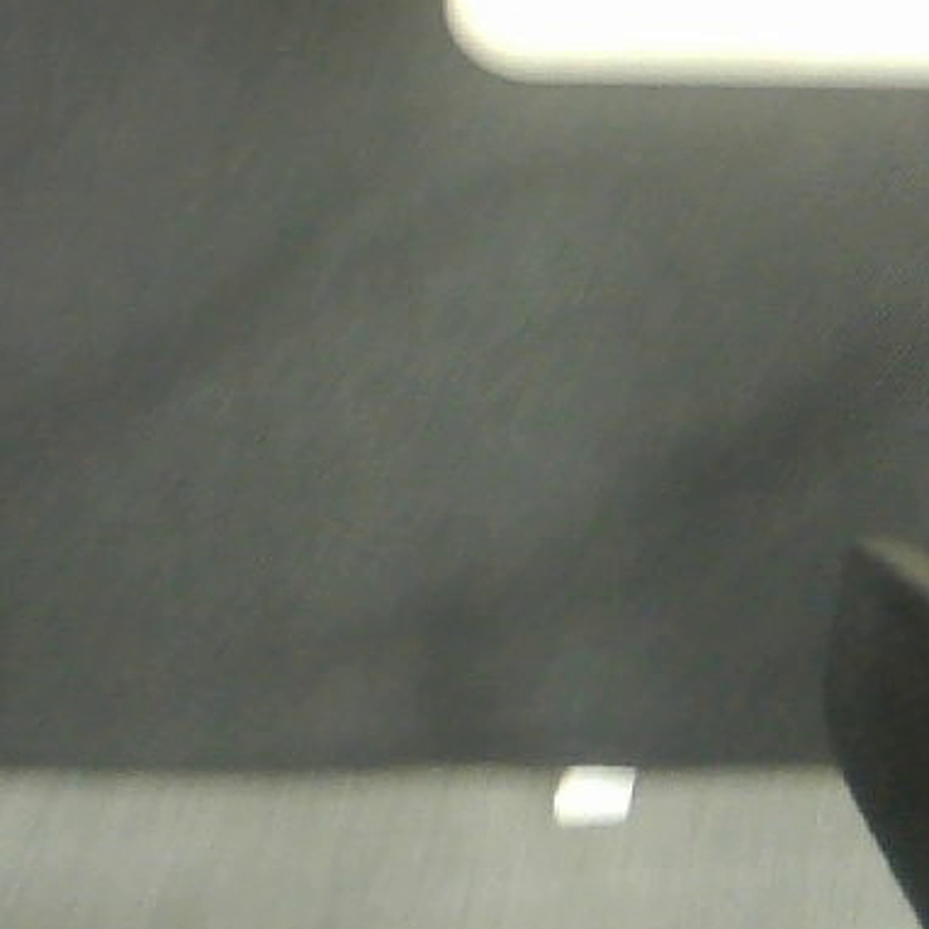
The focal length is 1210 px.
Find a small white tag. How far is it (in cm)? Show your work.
Position in the image: (589, 796)
Edges: (553, 796), (633, 796)
Size in the image = 633 - 553 = 80 px
True size ~ 2.1 cm
Distance from the camera = focal length * true size / size in the image = 1210 * 2.1 / 80 = 31.8 cm
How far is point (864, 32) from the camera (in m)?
0.389
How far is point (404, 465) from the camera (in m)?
0.356
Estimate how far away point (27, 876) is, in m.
0.316
